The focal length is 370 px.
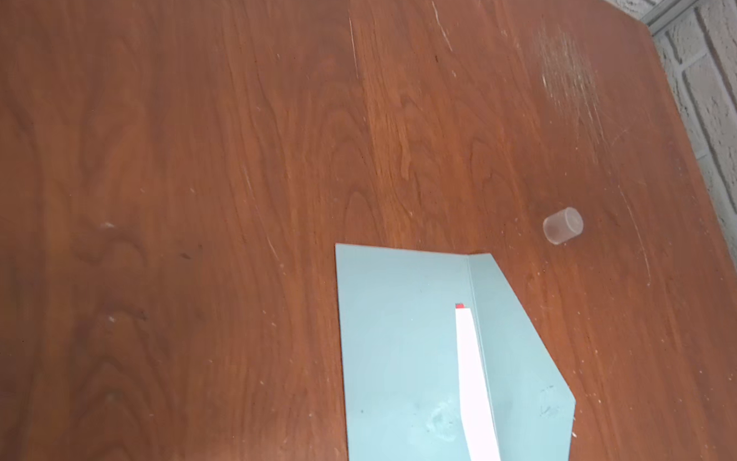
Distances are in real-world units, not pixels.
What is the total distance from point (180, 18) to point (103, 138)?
0.306ft

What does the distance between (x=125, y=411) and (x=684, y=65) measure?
0.882 m

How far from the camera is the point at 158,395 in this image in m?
0.177

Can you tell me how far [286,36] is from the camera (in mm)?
292

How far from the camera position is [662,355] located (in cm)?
36.6

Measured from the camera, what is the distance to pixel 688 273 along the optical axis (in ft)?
1.471

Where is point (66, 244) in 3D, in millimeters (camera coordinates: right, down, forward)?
(-139, 7, 186)

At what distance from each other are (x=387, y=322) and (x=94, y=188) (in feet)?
0.559

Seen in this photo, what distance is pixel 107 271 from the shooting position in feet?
0.619

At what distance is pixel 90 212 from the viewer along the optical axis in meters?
0.196

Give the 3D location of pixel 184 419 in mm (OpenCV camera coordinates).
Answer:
(-87, 85, 177)

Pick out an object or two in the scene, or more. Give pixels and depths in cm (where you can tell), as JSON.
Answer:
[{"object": "small clear cap", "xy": [563, 225]}, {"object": "letter", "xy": [476, 409], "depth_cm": 24.4}]

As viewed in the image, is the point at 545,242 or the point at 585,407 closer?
the point at 585,407

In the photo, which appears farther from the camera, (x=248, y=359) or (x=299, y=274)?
(x=299, y=274)

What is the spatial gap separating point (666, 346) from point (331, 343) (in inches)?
15.23

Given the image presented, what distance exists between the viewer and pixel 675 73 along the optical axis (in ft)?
2.156

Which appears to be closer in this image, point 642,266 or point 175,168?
point 175,168

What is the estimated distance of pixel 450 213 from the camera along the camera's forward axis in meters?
0.301
